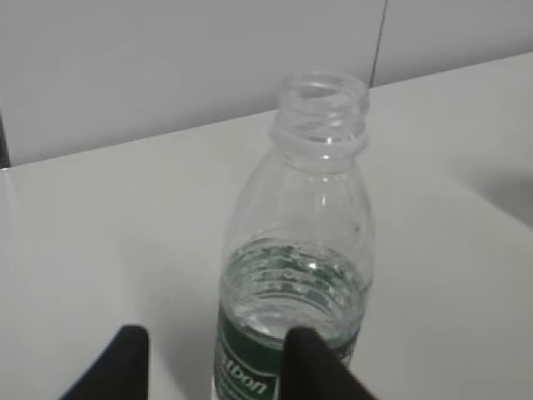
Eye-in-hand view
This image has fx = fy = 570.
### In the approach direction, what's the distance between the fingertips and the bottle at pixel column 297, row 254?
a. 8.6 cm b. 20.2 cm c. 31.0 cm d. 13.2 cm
a

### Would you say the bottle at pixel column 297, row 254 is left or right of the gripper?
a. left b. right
b

